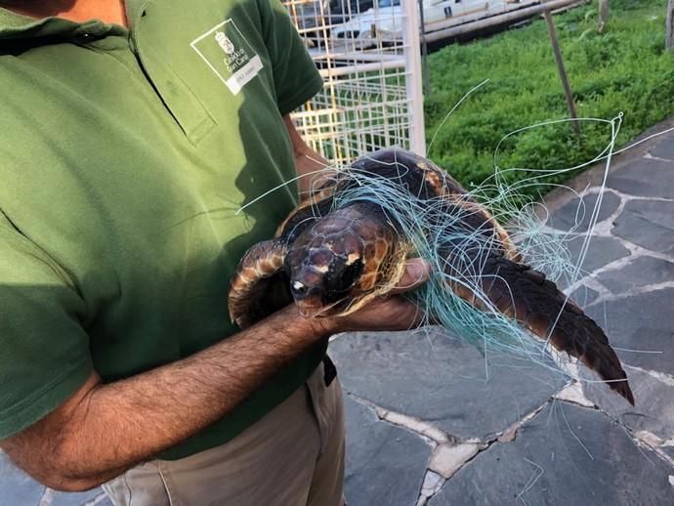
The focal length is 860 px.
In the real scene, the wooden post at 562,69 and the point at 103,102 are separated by 3.39 m, point to point.
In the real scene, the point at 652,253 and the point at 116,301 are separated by 2.64 m, point to point.
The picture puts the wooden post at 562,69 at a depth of 4.39 m.
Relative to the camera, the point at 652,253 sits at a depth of 3.50 m.
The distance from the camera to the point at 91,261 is 1.39 m.
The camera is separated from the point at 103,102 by 1.45 m.
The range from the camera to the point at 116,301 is 1.44 m.
